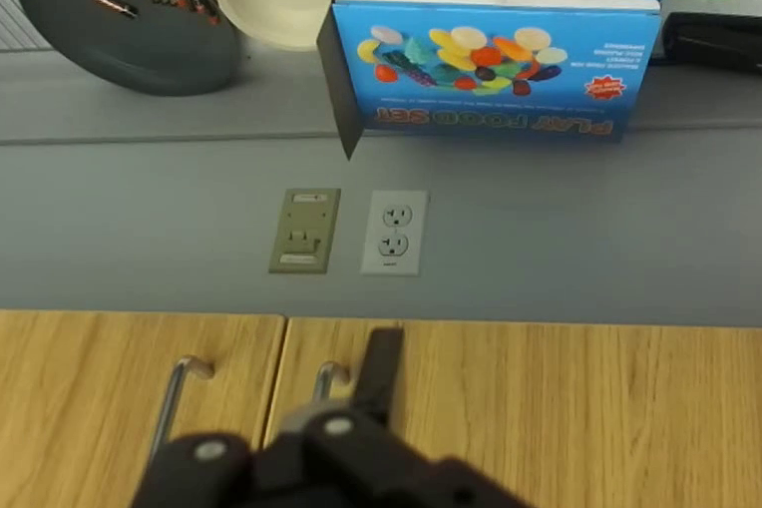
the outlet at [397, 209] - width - 7 cm.
